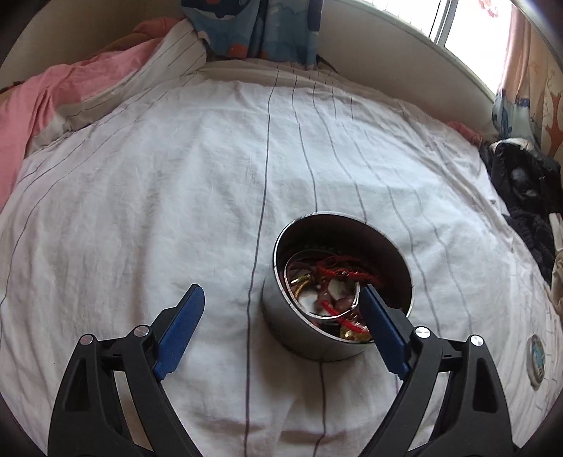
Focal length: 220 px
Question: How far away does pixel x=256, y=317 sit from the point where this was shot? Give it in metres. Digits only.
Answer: 0.130

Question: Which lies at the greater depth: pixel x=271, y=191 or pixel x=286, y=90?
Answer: pixel x=286, y=90

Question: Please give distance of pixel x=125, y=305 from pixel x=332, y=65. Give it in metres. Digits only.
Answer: 0.983

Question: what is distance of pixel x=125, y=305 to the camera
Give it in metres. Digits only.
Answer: 0.097

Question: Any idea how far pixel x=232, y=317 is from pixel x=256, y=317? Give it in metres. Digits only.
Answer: 0.016

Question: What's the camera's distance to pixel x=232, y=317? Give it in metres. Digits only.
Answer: 0.124

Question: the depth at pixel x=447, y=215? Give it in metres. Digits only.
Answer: 0.262

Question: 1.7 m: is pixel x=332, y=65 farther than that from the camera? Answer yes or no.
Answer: No

